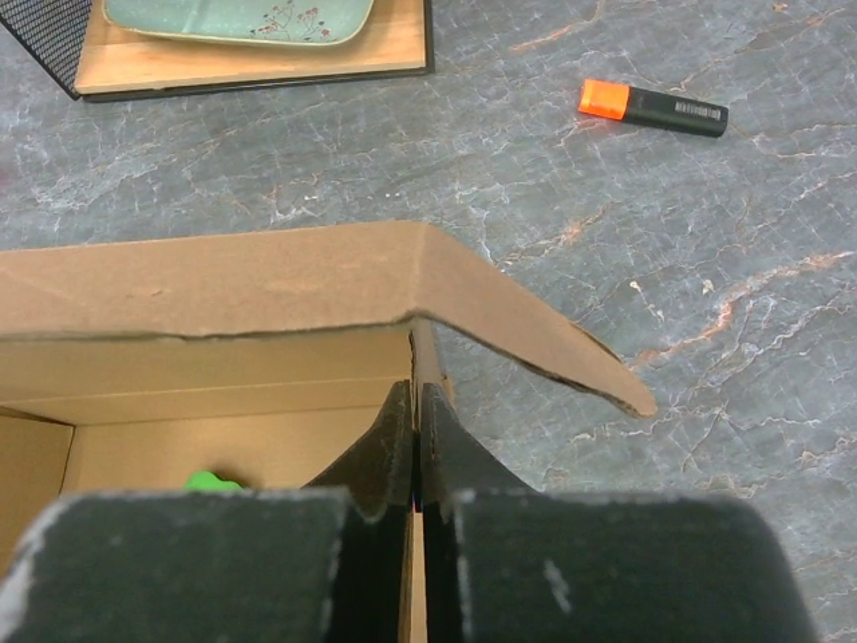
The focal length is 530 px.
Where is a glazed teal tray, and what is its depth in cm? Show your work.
Position in the image: (292, 23)
Edges: (113, 23), (364, 23)
Size in the image = 364 - 113 = 251 px
Physical size ≈ 19.7 cm
Depth = focal length * physical size / size in the image = 530 * 19.7 / 251 = 41.6 cm
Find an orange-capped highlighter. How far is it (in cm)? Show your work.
Position in the image: (626, 103)
Edges: (581, 94), (726, 125)
Size in the image = sqrt((726 - 581)^2 + (125 - 94)^2) = 148 px
Physical size ≈ 10.6 cm
Depth = focal length * physical size / size in the image = 530 * 10.6 / 148 = 38.0 cm
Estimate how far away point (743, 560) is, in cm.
3.1
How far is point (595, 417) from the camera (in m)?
0.326
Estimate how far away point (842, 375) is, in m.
0.324
